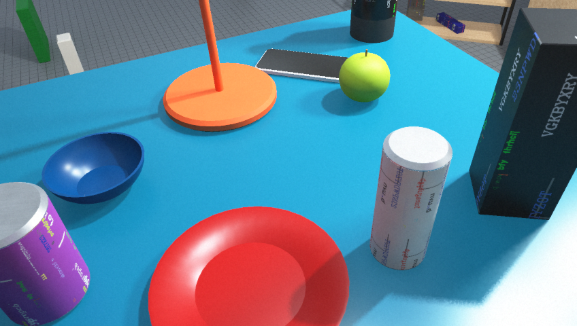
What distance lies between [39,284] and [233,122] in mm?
298

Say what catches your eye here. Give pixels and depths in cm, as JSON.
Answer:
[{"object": "plate", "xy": [250, 273], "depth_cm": 42.0}, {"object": "phone", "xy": [301, 64], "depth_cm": 70.0}, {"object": "bowl", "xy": [94, 168], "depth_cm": 54.0}, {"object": "box", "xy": [531, 119], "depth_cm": 38.6}]

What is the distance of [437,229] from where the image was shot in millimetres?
457

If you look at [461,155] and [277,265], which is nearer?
[277,265]

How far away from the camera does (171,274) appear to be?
41.3 centimetres

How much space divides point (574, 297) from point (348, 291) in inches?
7.86

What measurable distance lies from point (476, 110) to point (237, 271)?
395mm

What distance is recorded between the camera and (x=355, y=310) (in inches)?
15.47

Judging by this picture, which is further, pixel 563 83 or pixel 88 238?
pixel 88 238

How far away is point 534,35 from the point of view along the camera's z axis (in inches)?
13.97

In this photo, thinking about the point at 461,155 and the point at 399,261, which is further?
the point at 461,155

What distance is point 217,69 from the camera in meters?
0.610

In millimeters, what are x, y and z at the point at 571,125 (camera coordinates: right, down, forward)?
(242, -32, 384)

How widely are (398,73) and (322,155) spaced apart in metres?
0.225

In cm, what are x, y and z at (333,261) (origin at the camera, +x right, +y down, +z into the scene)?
(4.1, 9.2, 41.6)

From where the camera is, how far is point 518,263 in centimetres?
42.3

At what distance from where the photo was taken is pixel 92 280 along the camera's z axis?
426mm

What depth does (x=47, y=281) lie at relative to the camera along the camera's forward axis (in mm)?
365
